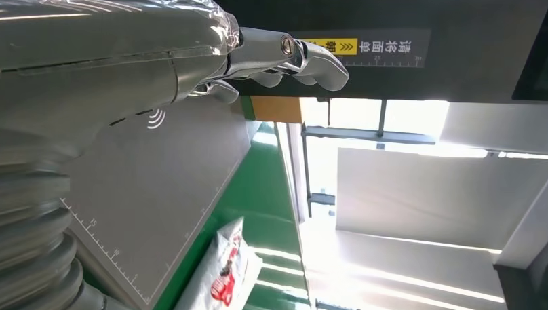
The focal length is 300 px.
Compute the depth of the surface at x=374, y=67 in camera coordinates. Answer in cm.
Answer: roughly 36.2cm
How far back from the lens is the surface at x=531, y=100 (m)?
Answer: roughly 0.324m
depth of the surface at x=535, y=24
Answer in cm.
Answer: roughly 29.0cm
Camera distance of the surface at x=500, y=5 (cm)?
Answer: roughly 29.0cm
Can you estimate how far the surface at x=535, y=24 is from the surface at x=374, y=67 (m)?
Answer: roughly 0.153m
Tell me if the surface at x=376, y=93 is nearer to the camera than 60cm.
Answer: yes
